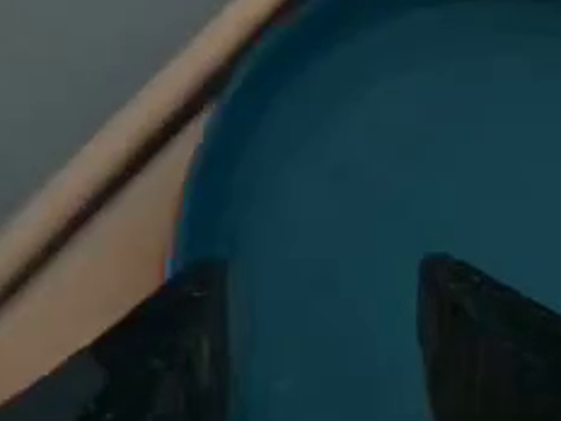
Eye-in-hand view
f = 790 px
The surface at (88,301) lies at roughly three hundred thirty-seven millimetres from the camera.
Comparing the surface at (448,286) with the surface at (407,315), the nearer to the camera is the surface at (448,286).
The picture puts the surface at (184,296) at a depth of ninety millimetres.
